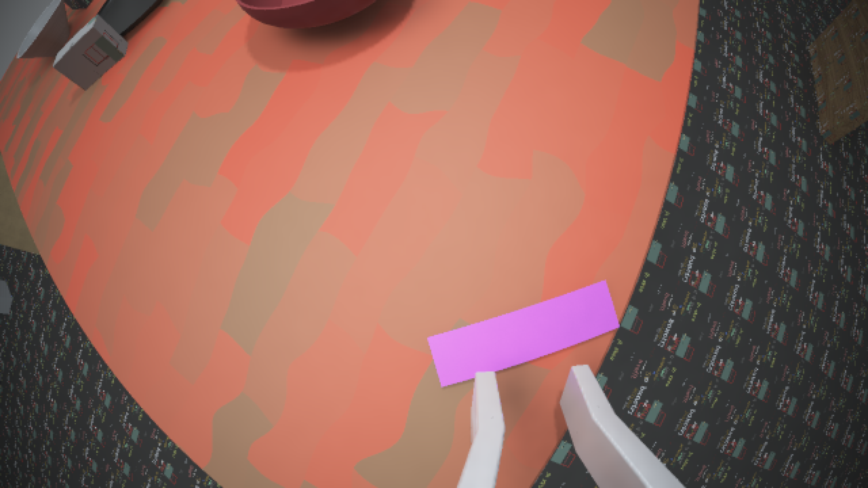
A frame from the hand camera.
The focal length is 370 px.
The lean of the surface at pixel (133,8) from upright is 89°.
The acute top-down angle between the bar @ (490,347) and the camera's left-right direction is 16°.
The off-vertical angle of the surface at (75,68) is 0°.
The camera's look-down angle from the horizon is 77°.
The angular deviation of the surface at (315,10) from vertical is 7°.
